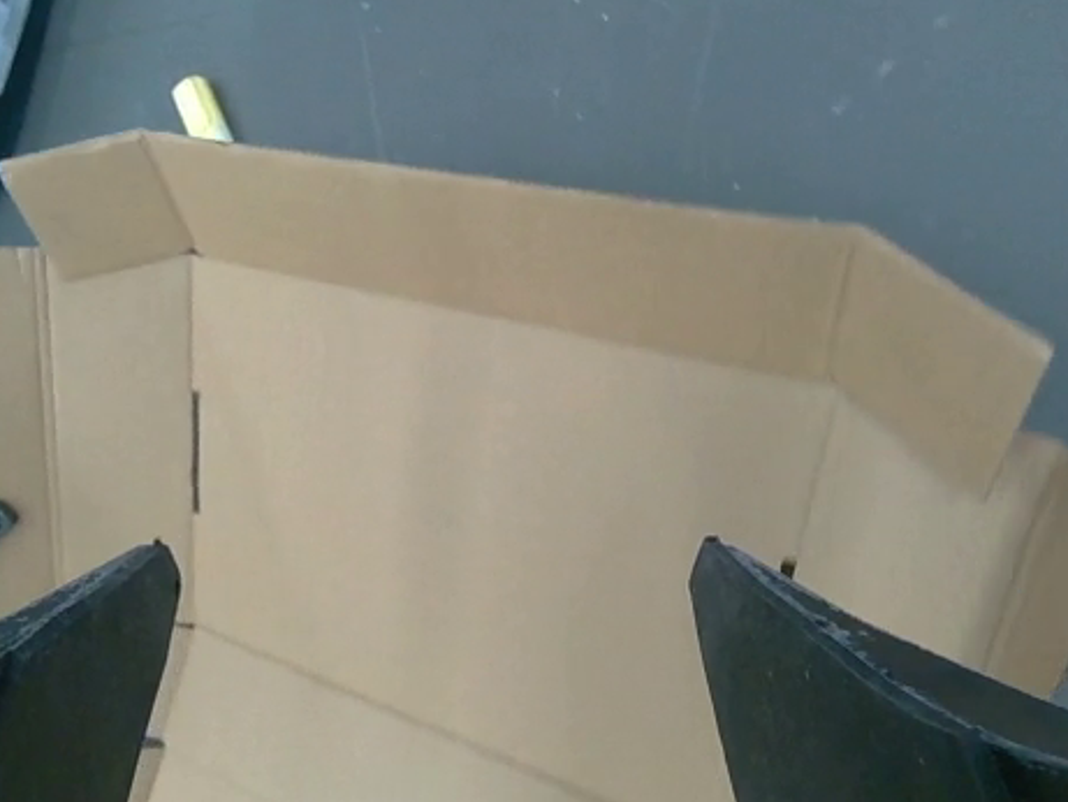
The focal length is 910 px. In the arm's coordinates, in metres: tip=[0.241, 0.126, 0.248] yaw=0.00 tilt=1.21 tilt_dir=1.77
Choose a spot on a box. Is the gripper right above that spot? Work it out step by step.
Box: at (434, 420)
Where the gripper would land: (712, 644)
Error right in the image ≈ -0.086 m
Error up in the image ≈ 0.082 m
Image right, in the arm's axes = (cos(yaw), sin(yaw)) = (cos(0.00), sin(0.00)) = (1.000, 0.000)
Image up, in the arm's axes = (-sin(yaw), cos(yaw)) = (0.000, 1.000)
Move = error right × image right + error up × image up = -0.086 × (1.000, 0.000) + 0.082 × (0.000, 1.000) = (-0.086, 0.082) m
Goal = tip + move = (0.241, 0.126) + (-0.086, 0.082) = (0.155, 0.208) m
Distance to move = √((-0.086)² + 0.082²) = 0.119 m
Lined up (within 0.02 m)? 0.119 ≥ 0.02, so no
